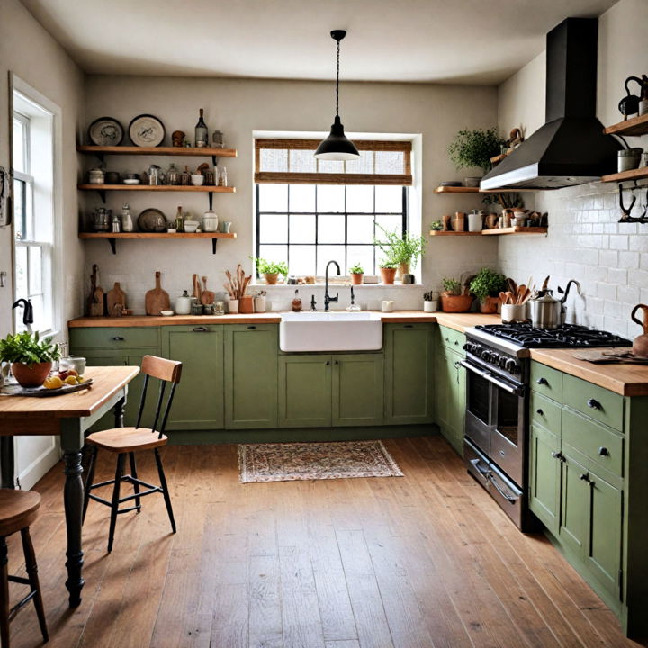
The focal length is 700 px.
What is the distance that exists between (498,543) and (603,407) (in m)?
1.11

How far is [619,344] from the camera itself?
389cm

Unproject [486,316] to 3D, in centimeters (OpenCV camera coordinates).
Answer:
(132, -6, 572)

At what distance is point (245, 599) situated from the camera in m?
3.08

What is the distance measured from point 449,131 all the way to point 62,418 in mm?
4533

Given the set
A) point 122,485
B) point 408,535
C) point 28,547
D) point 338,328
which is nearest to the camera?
point 28,547

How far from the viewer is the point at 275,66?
18.4ft

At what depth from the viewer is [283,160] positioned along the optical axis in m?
6.34

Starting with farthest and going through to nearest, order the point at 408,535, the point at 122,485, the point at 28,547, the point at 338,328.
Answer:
the point at 338,328 > the point at 122,485 > the point at 408,535 > the point at 28,547

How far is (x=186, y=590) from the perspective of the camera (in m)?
3.16

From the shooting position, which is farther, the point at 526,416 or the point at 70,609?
the point at 526,416

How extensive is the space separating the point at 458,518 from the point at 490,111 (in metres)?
3.81

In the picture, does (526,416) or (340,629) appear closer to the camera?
(340,629)

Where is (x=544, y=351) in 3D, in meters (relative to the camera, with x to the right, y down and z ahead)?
(1.15, 0.14, 3.67)

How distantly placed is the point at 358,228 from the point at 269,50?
1.88 metres

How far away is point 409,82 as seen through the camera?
6152mm

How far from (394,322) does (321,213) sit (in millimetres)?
1411

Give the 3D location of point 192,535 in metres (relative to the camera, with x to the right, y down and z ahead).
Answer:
(-0.71, 1.14, 3.78)

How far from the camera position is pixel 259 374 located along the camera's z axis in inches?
221

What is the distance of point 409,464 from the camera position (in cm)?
505

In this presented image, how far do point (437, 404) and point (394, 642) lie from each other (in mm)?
3119

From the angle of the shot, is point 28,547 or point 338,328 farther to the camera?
point 338,328

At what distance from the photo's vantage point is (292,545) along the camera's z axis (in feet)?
12.0
